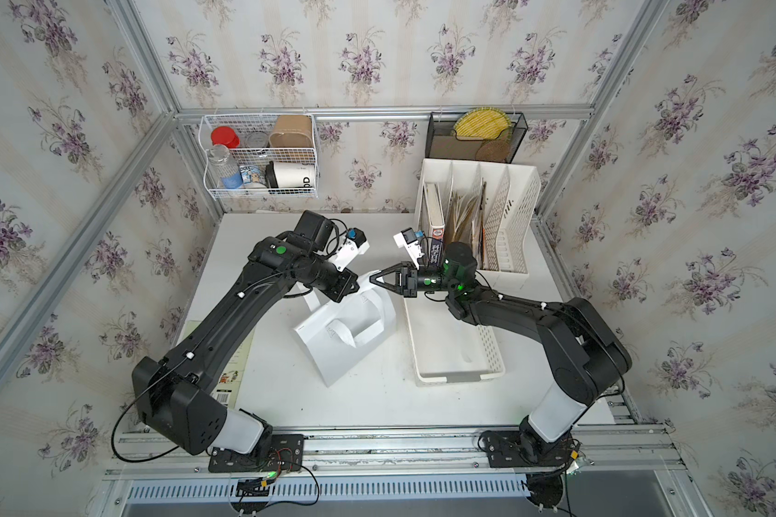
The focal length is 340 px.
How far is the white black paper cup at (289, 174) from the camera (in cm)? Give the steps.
Real size ≈ 13.7 cm
Endpoints: (264, 174), (314, 174)
Apparent size = 314 - 264 = 50 px
Distance from the camera = focal length × real size / apparent size = 340 × 13.7 / 50 = 93.2 cm
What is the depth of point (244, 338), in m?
0.481
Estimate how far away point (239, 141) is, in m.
0.960
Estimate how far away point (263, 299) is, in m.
0.589
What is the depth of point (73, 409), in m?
0.658
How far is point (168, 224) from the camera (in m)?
0.964
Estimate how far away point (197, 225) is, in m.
1.119
